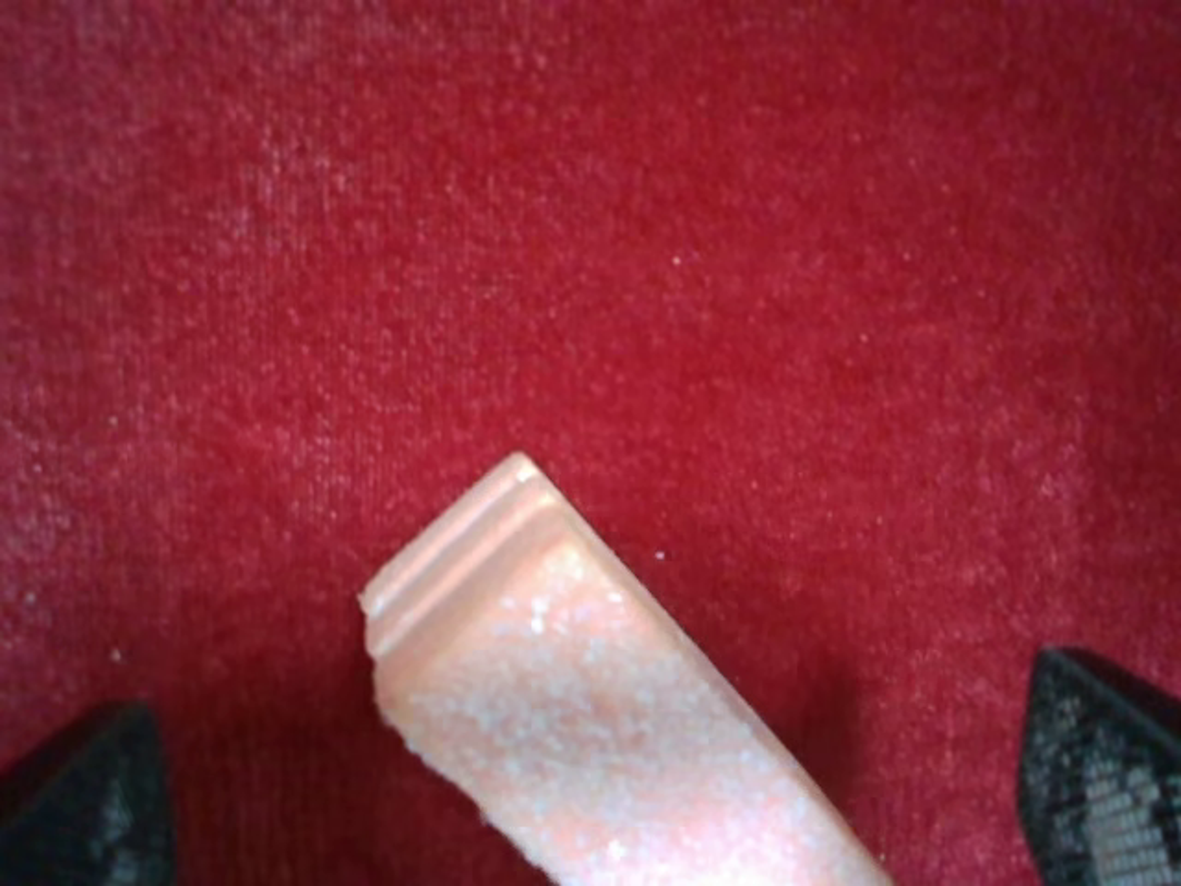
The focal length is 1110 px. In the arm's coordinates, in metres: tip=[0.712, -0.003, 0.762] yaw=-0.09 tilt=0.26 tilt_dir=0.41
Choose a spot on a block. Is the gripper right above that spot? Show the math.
Block: at (556, 685)
Where the gripper would land: (630, 735)
Gap right in the picture ≈ -0.009 m
Gap up in the picture ≈ 0.008 m
Picture right, in the arm's axes = (cos(yaw), sin(yaw)) = (cos(-0.09), sin(-0.09)) = (0.996, -0.090)
Picture up, in the arm's axes = (-sin(yaw), cos(yaw)) = (0.090, 0.996)
Move = gap right * picture right + gap up * picture up = -0.009 * (0.996, -0.090) + 0.008 * (0.090, 0.996) = (-0.008, 0.009) m
Target = tip + move = (0.712, -0.003) + (-0.008, 0.009) = (0.704, 0.006) m
Length of the move = sqrt((-0.008)^2 + 0.009^2) = 0.012 m
Lined up (within 0.02 m)? 0.012 < 0.02, so yes
